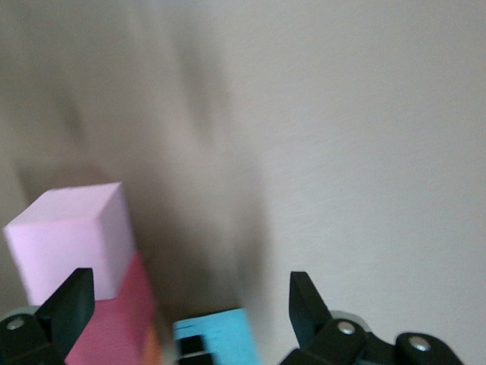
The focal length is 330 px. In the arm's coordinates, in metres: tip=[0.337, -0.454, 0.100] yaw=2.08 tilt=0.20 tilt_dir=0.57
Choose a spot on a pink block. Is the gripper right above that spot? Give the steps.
Pink block: pixel (74, 227)
Spot straight below the gripper: (198, 200)
Error right in the picture ≈ -0.077 m
Error up in the picture ≈ 0.008 m, after correcting for the viewing angle (in raw pixels, the point is below the landing spot)
Picture right, in the arm's axes = (cos(yaw), sin(yaw)) = (cos(2.08), sin(2.08)) = (-0.487, 0.873)
Picture up, in the arm's axes = (-sin(yaw), cos(yaw)) = (-0.873, -0.487)
Move = error right * picture right + error up * picture up = -0.077 * (-0.487, 0.873) + 0.008 * (-0.873, -0.487) = (0.031, -0.071) m
Goal = tip + move = (0.337, -0.454) + (0.031, -0.071) = (0.368, -0.525) m
Distance to move = sqrt(0.031^2 + (-0.071)^2) = 0.077 m
Lined up (within 0.02 m)? 0.077 >= 0.02, so no
